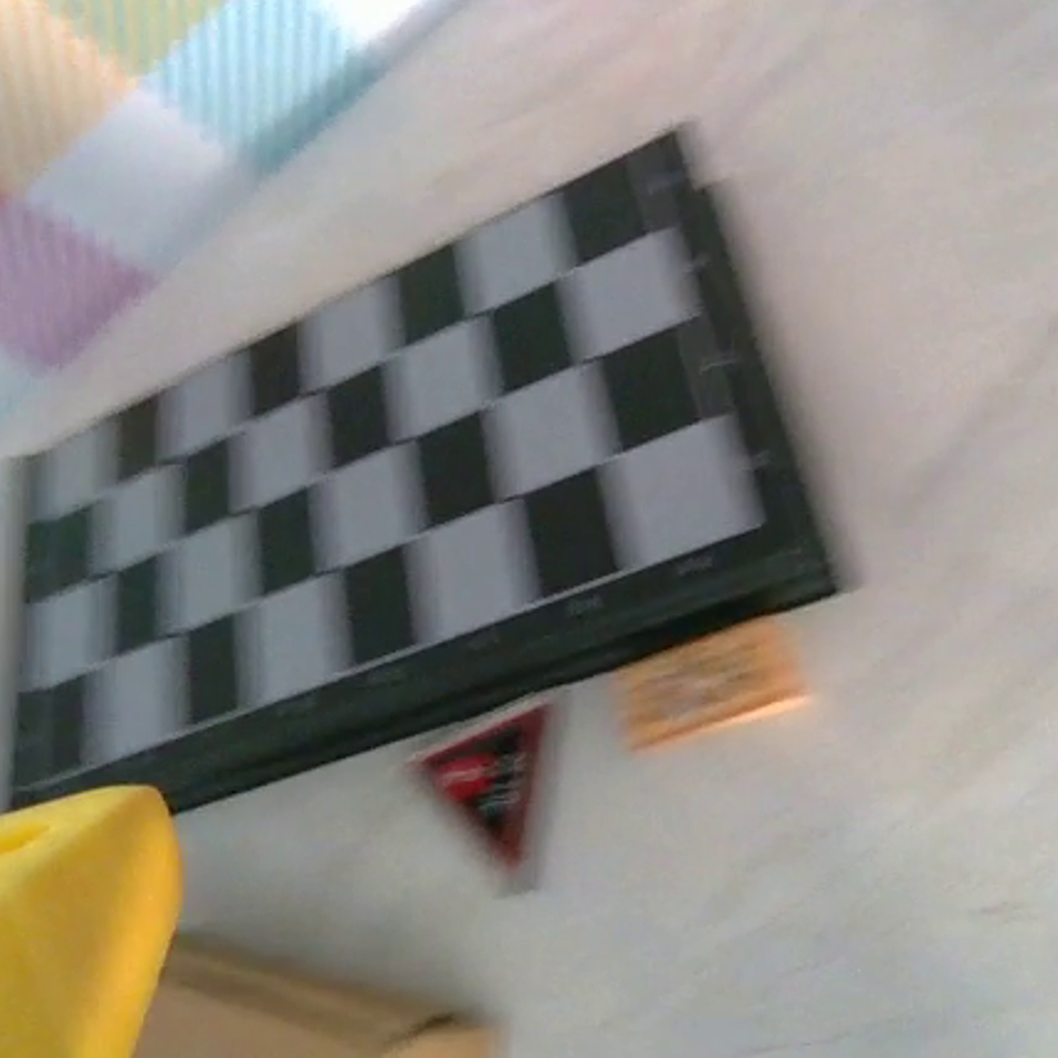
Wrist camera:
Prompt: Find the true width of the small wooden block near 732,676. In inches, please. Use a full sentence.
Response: The real width of the small wooden block near 732,676 is roughly 1.1 in.

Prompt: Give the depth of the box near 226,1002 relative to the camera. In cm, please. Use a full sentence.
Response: Along the camera's viewing axis, the box near 226,1002 is 32.1 cm out.

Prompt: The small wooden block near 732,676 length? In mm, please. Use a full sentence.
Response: From one end to the other, the small wooden block near 732,676 is roughly 60 mm.

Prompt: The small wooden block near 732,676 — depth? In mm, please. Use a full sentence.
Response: The estimated depth of the small wooden block near 732,676 from the camera is 315 mm.

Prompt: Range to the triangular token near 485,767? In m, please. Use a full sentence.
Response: In camera coordinates, the triangular token near 485,767 has a depth of 0.351 m.

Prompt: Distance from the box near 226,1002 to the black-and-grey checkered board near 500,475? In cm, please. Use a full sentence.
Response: In the real scene, the black-and-grey checkered board near 500,475 and the box near 226,1002 are separated by 19.8 cm, point to point.

